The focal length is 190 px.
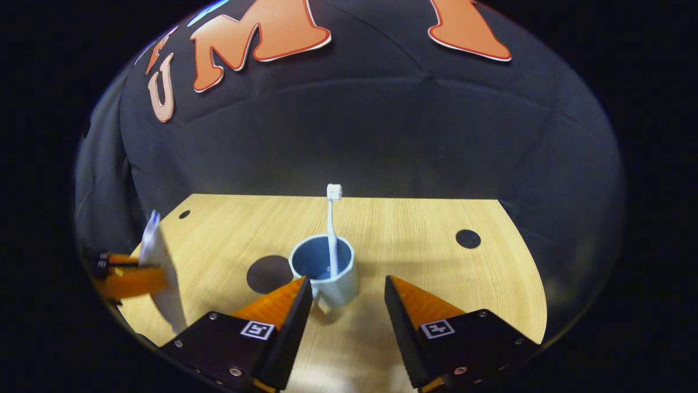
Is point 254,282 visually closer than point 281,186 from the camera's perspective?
Yes

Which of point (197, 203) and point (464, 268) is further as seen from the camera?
point (197, 203)

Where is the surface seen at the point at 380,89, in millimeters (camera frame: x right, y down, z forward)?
(53, -202, 261)

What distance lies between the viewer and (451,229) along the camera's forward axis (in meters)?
0.315

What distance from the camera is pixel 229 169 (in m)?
0.444

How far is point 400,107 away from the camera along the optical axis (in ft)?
0.921

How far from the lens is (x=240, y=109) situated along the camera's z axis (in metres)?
0.309

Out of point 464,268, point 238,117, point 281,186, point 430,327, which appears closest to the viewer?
point 430,327

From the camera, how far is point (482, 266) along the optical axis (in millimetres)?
230

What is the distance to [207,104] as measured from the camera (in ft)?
0.977

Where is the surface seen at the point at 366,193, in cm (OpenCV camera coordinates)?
(4.1, -0.7, 43.5)

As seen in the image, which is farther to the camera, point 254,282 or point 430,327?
point 254,282

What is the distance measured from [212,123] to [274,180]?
0.792 feet

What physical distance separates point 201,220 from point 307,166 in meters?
0.363

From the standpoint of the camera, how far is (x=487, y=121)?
25.4cm

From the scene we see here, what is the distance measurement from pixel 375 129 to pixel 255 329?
347 millimetres

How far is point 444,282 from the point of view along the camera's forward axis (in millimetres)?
225

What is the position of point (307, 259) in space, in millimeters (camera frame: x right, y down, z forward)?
(-51, 88, 215)

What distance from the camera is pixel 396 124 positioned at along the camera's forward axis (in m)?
0.305

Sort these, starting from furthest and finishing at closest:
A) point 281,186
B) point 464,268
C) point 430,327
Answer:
point 281,186
point 464,268
point 430,327

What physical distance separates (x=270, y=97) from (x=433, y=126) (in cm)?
30.9

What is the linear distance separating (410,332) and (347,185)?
376 millimetres

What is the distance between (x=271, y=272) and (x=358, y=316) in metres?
0.160
